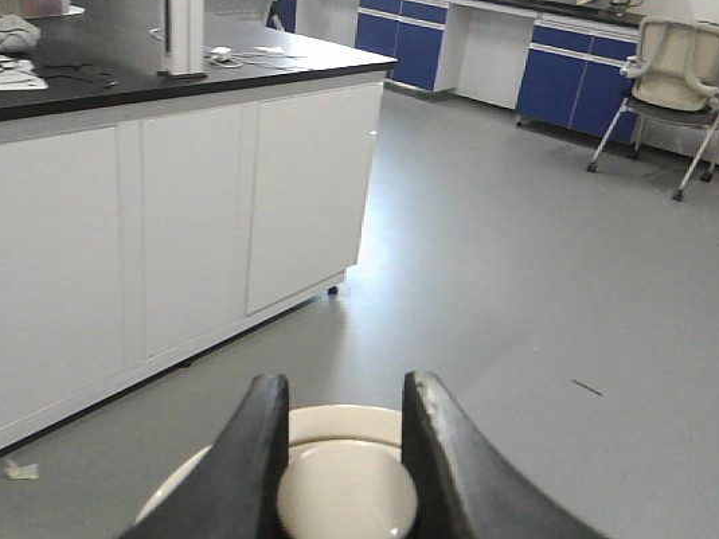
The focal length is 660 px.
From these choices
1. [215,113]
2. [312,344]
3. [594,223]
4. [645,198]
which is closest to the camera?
[215,113]

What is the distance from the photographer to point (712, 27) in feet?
10.844

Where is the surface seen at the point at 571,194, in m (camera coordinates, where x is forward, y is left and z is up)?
(3.495, -1.103, 0.393)

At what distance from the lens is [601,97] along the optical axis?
422.3 cm

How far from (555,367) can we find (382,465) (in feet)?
6.695

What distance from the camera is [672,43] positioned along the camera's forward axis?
135.41 inches

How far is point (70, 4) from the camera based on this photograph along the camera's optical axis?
222.0cm

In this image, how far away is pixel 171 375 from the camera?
1780mm

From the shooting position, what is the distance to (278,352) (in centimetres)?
194.0

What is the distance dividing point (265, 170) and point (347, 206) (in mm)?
429

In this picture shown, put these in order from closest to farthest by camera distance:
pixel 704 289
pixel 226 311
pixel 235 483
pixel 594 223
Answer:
pixel 235 483, pixel 226 311, pixel 704 289, pixel 594 223

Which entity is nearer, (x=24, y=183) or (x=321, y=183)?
(x=24, y=183)

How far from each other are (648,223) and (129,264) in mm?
2595

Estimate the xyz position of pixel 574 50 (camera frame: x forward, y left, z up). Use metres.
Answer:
(4.237, -1.354, 1.386)

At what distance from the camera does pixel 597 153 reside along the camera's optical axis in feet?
12.875

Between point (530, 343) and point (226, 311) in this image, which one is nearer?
point (226, 311)

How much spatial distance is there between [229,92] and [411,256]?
4.176 ft

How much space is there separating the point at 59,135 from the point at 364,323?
45.50 inches

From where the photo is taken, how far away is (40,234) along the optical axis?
1.287 metres

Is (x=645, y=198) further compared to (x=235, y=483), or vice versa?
(x=645, y=198)

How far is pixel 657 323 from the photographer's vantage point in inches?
93.75

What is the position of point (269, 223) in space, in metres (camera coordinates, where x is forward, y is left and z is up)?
(1.825, 0.250, 0.127)

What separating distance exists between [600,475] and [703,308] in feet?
3.780
